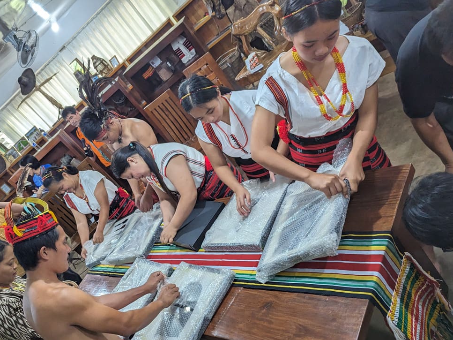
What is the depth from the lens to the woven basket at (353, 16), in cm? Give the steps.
Edges: (342, 22), (362, 4)
Physical size across the view ≈ 17.7 cm
Size in the image = √((362 - 342)² + (22 - 4)²) = 27 px
Focal length ≈ 320 px
Depth = focal length · physical size / size in the image = 320 · 17.7 / 27 = 209.8 cm
